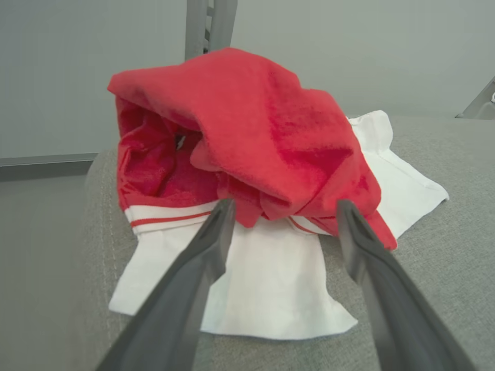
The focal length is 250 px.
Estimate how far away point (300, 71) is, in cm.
57.1
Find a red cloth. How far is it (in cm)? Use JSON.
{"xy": [268, 154], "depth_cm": 14.8}
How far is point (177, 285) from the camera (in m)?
0.069
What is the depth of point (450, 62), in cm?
71.8
